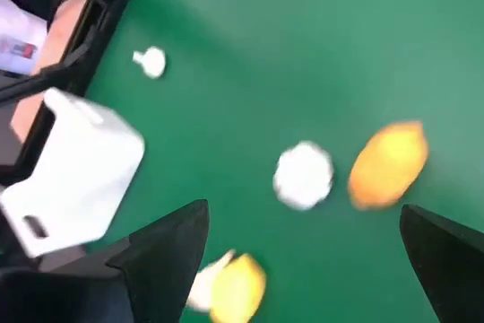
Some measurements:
fingertip plane to the orange-yellow fruit near (390, 162) (millimetres) ... 120
forward gap from fingertips along the gripper's axis to the whitish bulb near (304, 171) (millimetres) ... 152
the orange-yellow fruit near (390, 162) side-to-side offset from the gripper axis (millimetres; count right as positive) ... +77
